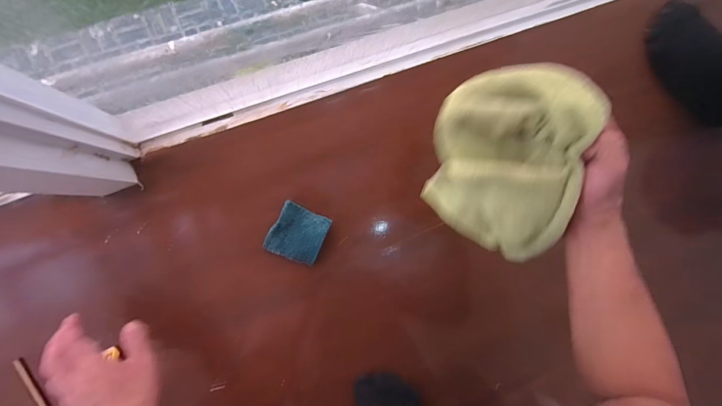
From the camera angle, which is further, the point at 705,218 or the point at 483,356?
the point at 705,218

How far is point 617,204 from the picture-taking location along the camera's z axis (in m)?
0.317

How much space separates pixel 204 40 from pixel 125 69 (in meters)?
0.237

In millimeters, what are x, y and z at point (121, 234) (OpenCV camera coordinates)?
(-320, 42, 449)

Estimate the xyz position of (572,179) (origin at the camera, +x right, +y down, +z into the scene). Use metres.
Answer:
(0.197, -0.022, 0.313)

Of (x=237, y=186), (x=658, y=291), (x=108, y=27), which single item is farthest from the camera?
(x=108, y=27)

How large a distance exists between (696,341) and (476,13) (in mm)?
1270

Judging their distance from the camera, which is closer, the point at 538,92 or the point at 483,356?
the point at 538,92

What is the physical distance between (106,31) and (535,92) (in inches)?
109.37

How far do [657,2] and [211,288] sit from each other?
87.0cm

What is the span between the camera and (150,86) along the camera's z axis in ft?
3.291

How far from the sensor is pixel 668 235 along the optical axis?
1.079 meters

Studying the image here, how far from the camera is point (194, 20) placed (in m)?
2.367

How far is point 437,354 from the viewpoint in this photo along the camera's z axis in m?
0.689

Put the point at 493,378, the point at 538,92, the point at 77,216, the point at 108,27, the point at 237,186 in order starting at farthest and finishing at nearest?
1. the point at 108,27
2. the point at 493,378
3. the point at 237,186
4. the point at 77,216
5. the point at 538,92

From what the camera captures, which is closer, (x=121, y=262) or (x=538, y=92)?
(x=538, y=92)

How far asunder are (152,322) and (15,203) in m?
0.223

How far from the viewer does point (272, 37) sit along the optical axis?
3.447ft

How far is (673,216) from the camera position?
1038mm

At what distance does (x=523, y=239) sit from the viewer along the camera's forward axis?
14.11 inches

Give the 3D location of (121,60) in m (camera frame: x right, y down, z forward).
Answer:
(-0.685, -0.409, 0.963)

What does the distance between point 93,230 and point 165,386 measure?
0.794ft

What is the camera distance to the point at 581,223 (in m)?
0.338
